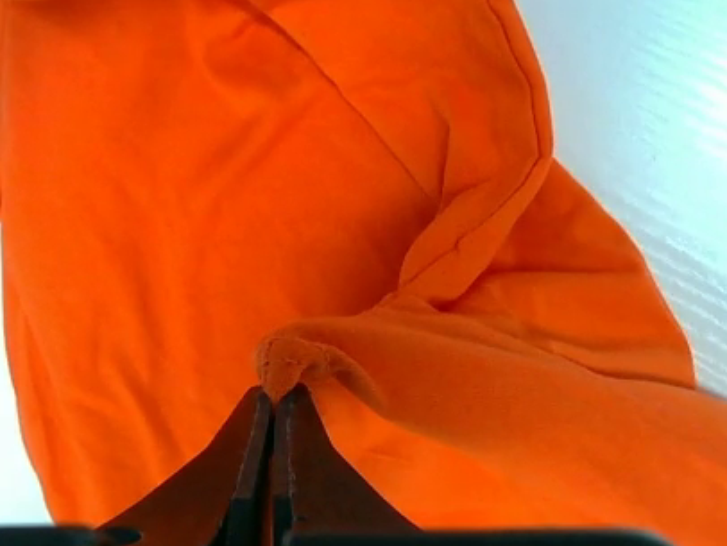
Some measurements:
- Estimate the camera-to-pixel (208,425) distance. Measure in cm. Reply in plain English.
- Pixel (208,425) lies at roughly 29.5 centimeters from the camera.
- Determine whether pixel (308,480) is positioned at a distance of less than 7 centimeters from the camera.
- No.
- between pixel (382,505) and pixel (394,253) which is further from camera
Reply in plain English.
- Between pixel (382,505) and pixel (394,253), the object deeper in the scene is pixel (394,253).
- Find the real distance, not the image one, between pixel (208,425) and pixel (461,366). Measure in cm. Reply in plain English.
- Straight-line distance, pixel (208,425) to pixel (461,366): 12.6 centimeters.
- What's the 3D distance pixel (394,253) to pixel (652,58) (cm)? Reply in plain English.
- The vector from pixel (394,253) to pixel (652,58) has a length of 10.7 centimeters.
